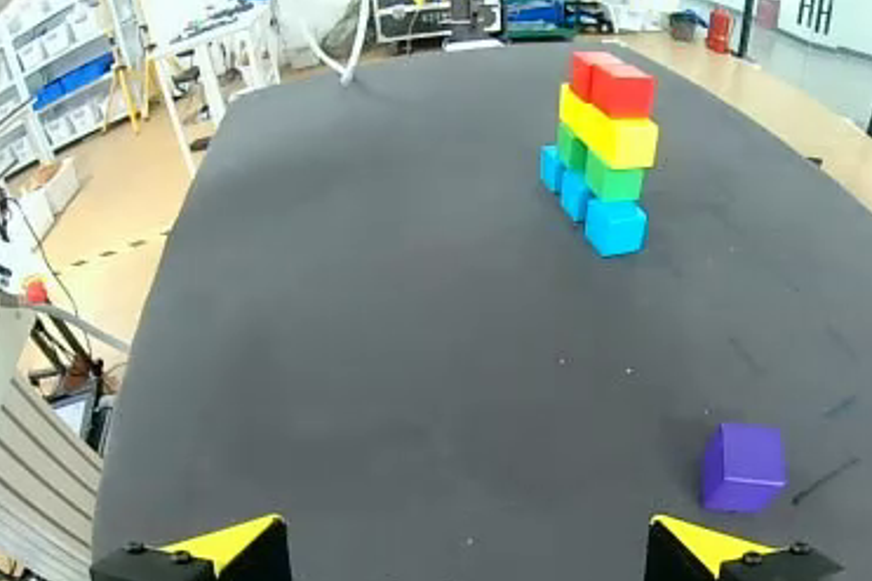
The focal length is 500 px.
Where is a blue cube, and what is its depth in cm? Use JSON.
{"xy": [614, 224], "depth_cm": 31.4}
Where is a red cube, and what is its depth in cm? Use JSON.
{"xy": [624, 90], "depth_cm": 27.1}
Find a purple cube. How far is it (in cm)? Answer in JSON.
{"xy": [743, 471], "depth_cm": 18.3}
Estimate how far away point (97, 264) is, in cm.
164.2
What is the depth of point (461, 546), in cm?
20.1
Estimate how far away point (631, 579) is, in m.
0.186
